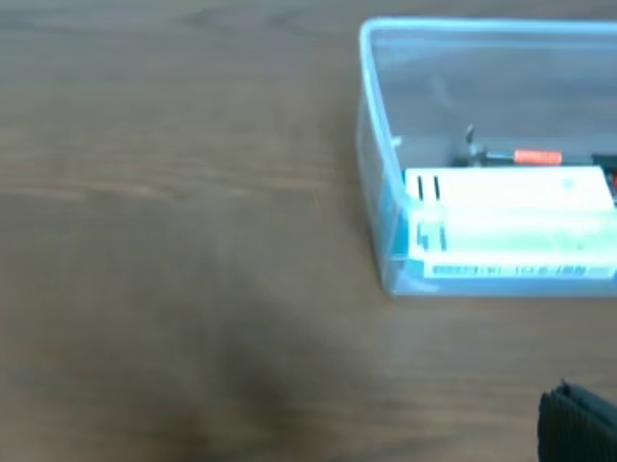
Between pixel column 404, row 249 and pixel column 287, row 7, the object deeper in the scene is pixel column 287, row 7.
Between pixel column 247, row 217 and pixel column 369, row 386, the object deeper in the scene is pixel column 247, row 217.
Between pixel column 324, row 79 and pixel column 490, row 181, the object deeper in the scene is pixel column 324, row 79.
Pixel column 287, row 7 and pixel column 369, row 386 sit about 41.9 cm from each other.
The direct distance between pixel column 404, row 249 and pixel column 490, row 181 works out to 10.5 cm.
